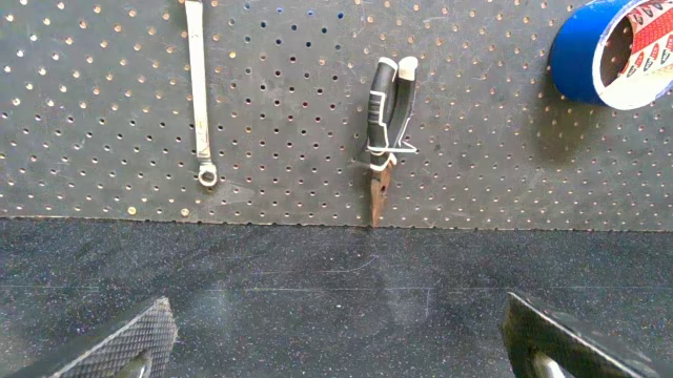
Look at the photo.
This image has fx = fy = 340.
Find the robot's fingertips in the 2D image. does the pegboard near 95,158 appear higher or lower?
Higher.
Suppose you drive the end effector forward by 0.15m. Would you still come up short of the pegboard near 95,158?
Yes.
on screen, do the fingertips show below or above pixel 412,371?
Above.
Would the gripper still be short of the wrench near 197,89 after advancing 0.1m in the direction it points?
Yes.
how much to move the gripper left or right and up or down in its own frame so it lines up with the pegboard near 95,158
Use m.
left by 0.234, then down by 0.040
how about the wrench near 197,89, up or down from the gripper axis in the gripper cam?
up
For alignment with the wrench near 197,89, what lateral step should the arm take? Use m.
left by 0.131
